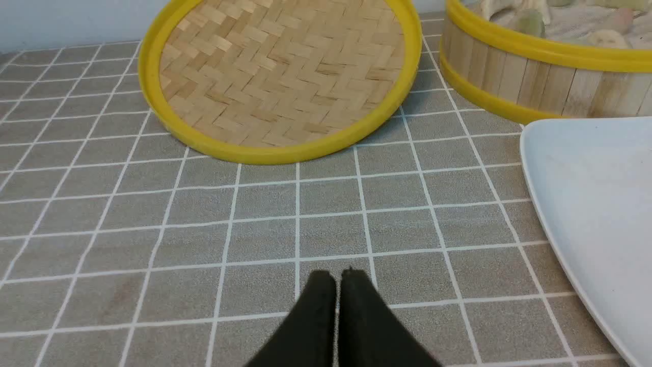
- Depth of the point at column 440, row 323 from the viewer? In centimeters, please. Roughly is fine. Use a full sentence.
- In camera coordinates, the point at column 440, row 323 has a depth of 26 centimeters.
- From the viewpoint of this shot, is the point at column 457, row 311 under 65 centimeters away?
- yes
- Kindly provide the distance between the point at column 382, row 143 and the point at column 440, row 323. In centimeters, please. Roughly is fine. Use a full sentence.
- Going straight from the point at column 382, row 143 to the point at column 440, row 323 covers 18 centimeters.
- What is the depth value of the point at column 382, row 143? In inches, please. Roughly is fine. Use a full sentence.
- The point at column 382, row 143 has a depth from the camera of 15 inches.
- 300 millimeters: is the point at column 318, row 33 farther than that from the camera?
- yes
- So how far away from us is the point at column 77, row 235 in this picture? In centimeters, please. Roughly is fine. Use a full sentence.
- The point at column 77, row 235 lies at roughly 33 centimeters from the camera.
